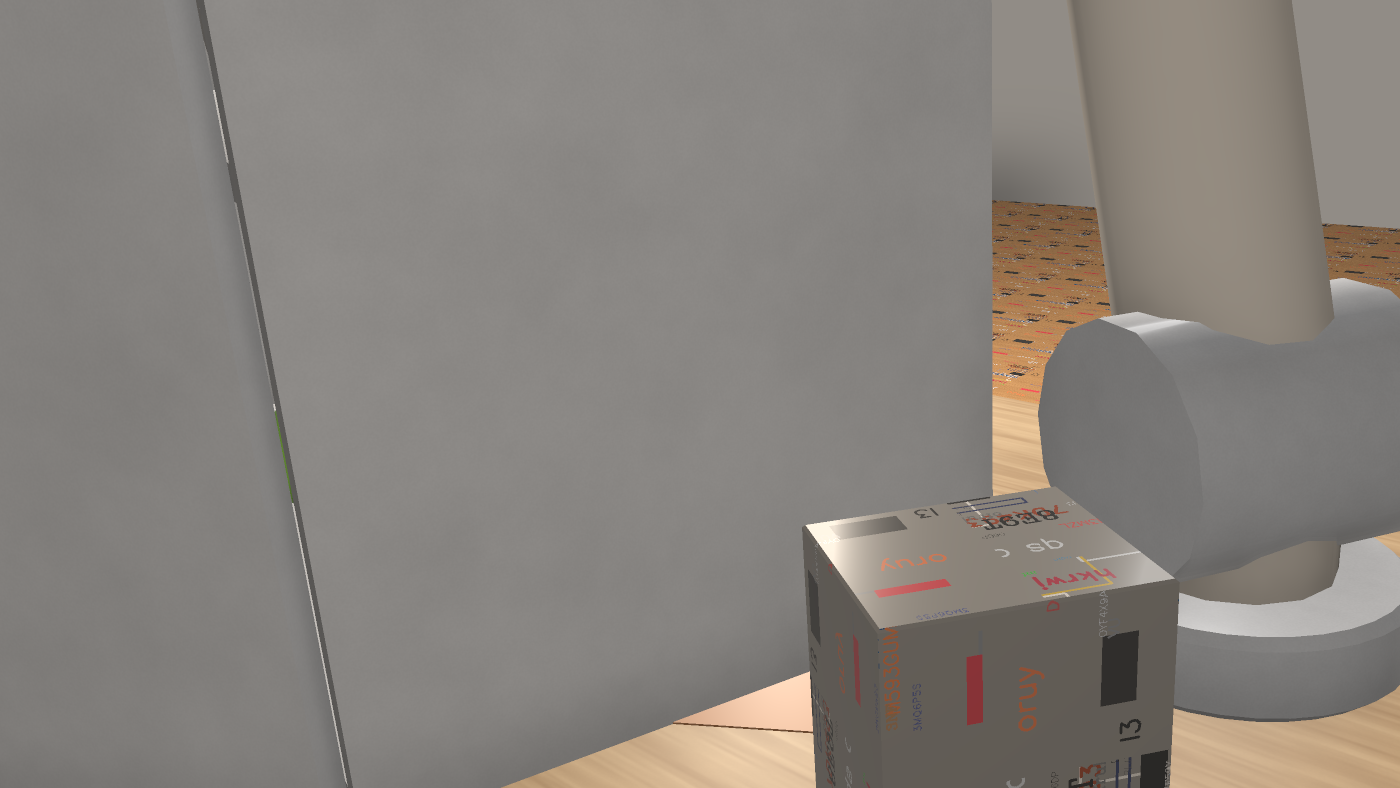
Along the viewing direction, how far away is the point at [645, 75]?
Answer:
16.2 inches
How much distance separates the camera from the point at [903, 507]?
Answer:
20.2 inches
For this image, is the camera closer to the point at [1397, 540] or not, when compared with the point at [277, 500]? Return a boolean.
Answer:
false
farther from camera: the point at [1123, 513] or the point at [999, 484]?
Answer:
the point at [999, 484]
Give me the range from the camera to the point at [12, 765].
Answer:
17.6 inches
